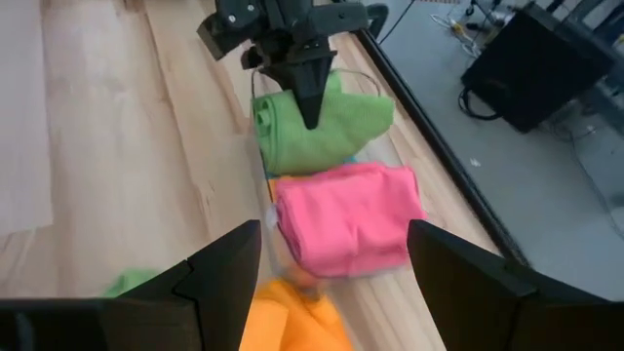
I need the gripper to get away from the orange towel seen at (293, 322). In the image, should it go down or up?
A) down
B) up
B
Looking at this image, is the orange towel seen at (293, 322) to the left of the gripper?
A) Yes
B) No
A
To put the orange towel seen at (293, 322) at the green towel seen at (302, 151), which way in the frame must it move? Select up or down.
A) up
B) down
A
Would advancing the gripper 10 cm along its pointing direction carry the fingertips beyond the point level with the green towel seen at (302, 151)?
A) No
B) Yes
A
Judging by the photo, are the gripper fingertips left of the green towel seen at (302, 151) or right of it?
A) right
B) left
A
